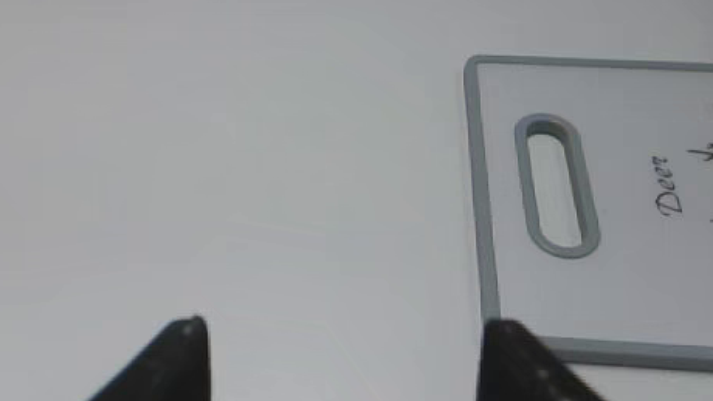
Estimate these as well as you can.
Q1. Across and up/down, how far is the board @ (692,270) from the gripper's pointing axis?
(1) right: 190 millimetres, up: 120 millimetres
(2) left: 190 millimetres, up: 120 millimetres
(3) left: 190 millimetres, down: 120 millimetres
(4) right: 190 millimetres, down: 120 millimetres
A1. 4

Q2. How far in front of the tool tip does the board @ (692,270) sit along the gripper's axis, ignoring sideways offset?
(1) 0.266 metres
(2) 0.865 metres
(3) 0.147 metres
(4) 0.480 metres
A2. 1

